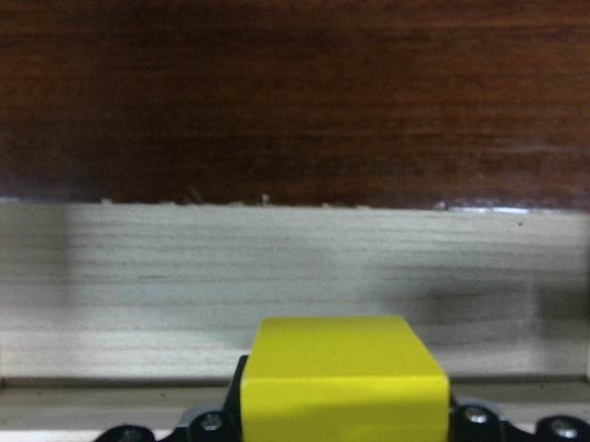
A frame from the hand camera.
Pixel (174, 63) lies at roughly 11.0cm from the camera.
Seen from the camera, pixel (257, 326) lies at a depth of 18.5cm.
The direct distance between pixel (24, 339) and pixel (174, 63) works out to 14.5cm.
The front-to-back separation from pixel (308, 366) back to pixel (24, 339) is 7.1cm.
